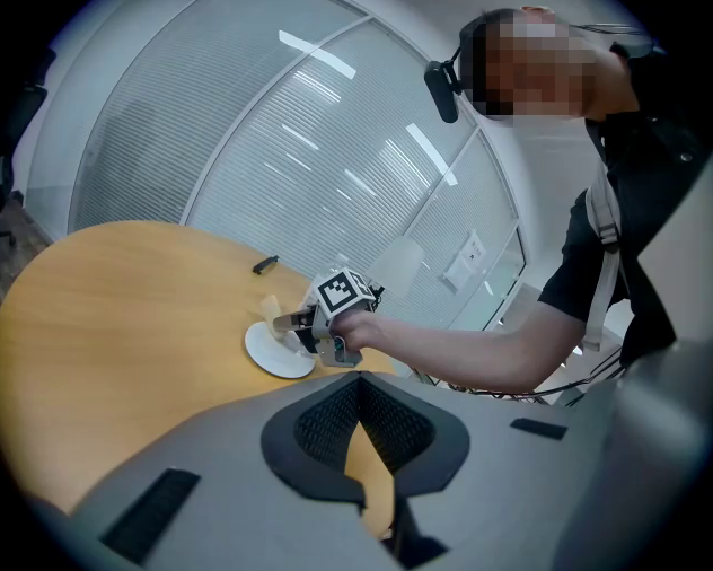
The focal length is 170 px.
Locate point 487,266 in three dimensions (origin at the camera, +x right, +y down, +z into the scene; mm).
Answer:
(1345, -195, 1481)

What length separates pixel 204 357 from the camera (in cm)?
20.0

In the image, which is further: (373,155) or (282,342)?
(373,155)

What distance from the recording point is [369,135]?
73.4 cm

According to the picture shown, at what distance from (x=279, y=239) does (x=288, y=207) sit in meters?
0.171

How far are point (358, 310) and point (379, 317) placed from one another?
1.48 inches

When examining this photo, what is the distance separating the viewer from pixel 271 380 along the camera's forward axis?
0.813 ft

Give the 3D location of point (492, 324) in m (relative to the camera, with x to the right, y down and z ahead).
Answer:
(1.915, 0.543, 1.984)

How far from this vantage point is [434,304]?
138.3cm

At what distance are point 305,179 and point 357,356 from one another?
0.824 metres

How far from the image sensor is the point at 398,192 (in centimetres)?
91.2

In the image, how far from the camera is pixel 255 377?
0.767 feet

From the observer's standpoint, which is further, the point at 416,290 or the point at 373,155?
the point at 416,290

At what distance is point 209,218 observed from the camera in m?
0.658

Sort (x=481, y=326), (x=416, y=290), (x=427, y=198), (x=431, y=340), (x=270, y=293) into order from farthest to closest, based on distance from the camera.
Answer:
(x=481, y=326) > (x=416, y=290) > (x=427, y=198) > (x=270, y=293) > (x=431, y=340)

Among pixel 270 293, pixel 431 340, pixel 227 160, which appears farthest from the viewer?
pixel 227 160

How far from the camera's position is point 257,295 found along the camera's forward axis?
0.450 meters

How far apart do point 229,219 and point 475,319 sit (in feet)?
8.082

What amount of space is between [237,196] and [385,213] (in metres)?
0.789

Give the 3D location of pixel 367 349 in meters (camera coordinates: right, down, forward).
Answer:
(0.039, 0.230, 0.586)

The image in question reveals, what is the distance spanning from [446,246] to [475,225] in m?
0.381

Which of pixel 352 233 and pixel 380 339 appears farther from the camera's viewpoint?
pixel 352 233

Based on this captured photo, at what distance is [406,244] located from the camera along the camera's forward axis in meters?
0.507
